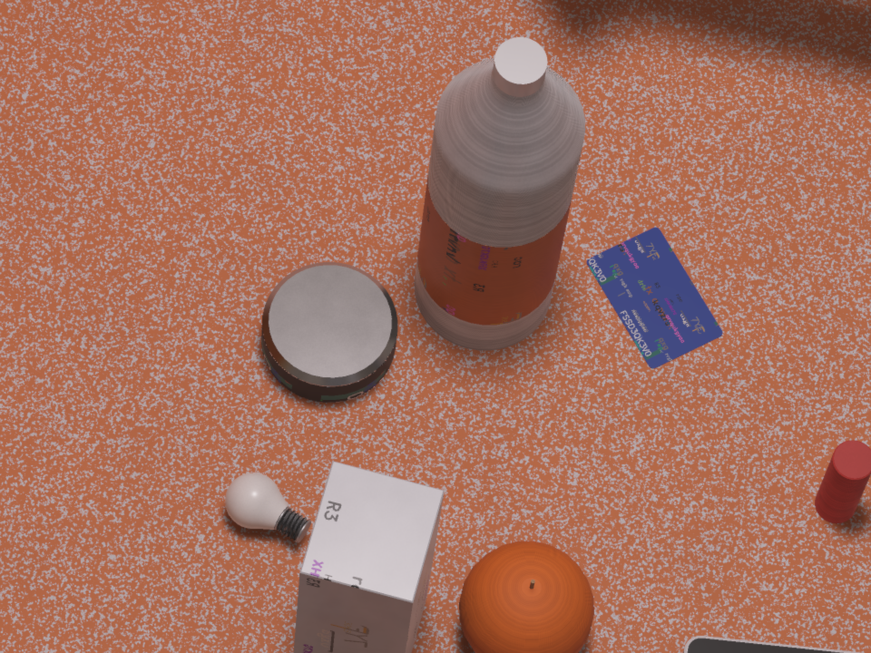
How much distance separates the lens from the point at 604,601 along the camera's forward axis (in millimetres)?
2425

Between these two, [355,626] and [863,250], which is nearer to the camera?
[355,626]

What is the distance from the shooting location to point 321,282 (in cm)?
246.3

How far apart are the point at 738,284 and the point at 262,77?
1.107 ft

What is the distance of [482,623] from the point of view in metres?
2.351

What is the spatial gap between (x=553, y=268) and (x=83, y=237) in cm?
30.8

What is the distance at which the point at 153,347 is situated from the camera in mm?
2476

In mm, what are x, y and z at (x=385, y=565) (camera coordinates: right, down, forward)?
(-29, 136, 2232)

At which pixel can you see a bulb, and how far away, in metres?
(263,507), 2.405 metres

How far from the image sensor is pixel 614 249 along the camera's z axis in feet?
8.274

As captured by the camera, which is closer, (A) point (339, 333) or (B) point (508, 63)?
(B) point (508, 63)

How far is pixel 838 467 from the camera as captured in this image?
2388mm

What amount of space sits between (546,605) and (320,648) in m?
0.137

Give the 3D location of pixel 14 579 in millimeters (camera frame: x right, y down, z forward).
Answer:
(-258, 155, 2408)

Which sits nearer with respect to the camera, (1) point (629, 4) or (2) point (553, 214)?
(2) point (553, 214)

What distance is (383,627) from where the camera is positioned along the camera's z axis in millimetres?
2273

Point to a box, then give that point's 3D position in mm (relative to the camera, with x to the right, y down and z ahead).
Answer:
[366,564], at (-39, 135, 2231)

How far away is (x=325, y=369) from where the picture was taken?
8.002 ft

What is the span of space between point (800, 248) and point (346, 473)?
42.2 centimetres
